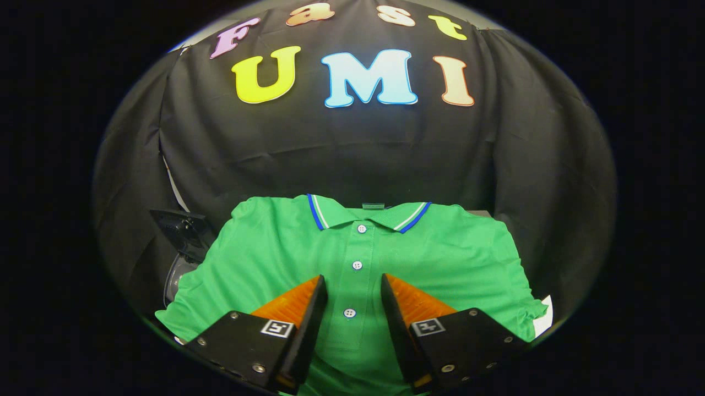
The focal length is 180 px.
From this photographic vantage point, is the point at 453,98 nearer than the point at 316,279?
No

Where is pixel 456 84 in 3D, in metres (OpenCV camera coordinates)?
(0.396, -0.552, 0.473)

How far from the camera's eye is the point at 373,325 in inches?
4.13

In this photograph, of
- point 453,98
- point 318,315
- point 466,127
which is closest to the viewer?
point 318,315

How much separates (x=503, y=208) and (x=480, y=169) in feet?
0.765

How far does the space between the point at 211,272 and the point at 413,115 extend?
0.755 m

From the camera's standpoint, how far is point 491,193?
2.223 feet

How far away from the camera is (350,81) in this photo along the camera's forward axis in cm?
52.3

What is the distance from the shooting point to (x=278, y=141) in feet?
2.187

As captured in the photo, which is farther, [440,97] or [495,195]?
[495,195]

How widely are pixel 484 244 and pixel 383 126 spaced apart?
0.620 metres

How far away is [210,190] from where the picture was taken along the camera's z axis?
676 mm

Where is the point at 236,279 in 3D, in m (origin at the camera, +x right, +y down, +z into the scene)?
(-0.120, 0.085, 0.135)

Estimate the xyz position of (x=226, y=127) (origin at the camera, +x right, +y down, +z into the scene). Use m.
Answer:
(-0.584, -0.400, 0.570)

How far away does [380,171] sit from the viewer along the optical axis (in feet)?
2.450

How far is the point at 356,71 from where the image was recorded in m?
0.492

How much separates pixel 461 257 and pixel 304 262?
0.497 feet

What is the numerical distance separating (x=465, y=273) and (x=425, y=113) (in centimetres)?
67.2

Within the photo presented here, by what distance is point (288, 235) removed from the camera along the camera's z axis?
0.188 metres

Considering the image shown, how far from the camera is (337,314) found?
0.115 m

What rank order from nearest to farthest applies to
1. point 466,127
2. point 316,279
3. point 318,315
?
point 318,315
point 316,279
point 466,127

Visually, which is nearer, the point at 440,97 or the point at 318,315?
the point at 318,315

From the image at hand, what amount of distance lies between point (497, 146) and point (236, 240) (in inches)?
35.90
